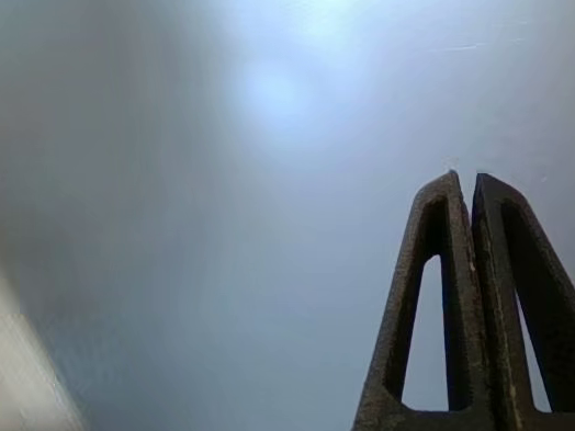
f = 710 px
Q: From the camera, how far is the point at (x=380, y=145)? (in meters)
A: 0.61
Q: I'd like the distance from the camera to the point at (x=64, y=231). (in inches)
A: 25
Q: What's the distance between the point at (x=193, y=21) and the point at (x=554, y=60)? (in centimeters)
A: 30
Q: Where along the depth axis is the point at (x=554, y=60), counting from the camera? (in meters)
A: 0.58
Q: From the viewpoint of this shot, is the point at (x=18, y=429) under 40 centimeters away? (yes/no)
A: no
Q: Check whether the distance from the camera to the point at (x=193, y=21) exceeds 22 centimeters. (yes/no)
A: yes
